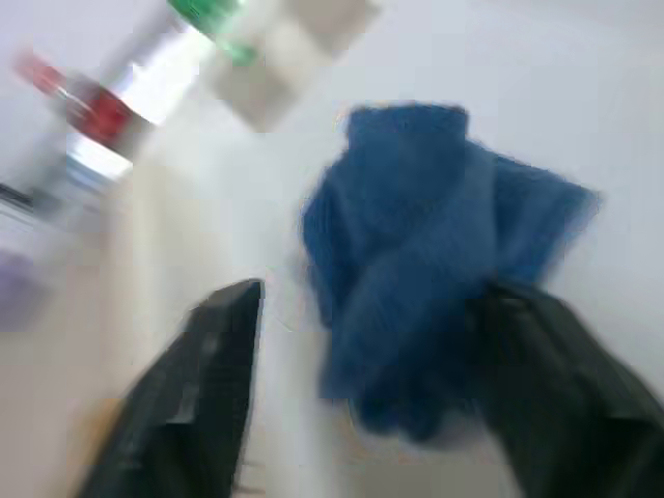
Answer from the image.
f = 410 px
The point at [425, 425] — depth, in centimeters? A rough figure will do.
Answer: 10 centimeters, roughly.
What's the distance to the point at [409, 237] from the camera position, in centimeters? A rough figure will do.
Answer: It's 10 centimeters away.
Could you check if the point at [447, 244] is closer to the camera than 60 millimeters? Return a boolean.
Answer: false
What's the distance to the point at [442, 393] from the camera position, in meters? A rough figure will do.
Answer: That's 0.09 meters.
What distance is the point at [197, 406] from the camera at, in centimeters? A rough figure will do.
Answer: 6 centimeters or so.
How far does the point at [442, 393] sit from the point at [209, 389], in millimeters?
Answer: Around 55 millimeters, point to point.
